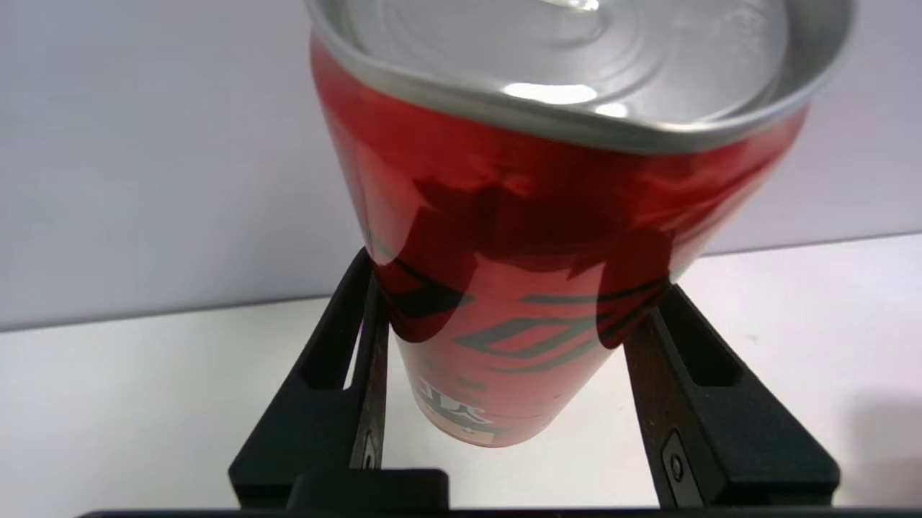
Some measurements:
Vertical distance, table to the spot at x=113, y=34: 16 cm
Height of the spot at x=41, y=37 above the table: 16 cm
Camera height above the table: 23 cm
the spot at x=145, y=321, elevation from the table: 0 cm
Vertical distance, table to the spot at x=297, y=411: 15 cm
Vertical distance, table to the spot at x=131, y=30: 16 cm
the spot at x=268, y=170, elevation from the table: 10 cm
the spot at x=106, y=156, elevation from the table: 11 cm
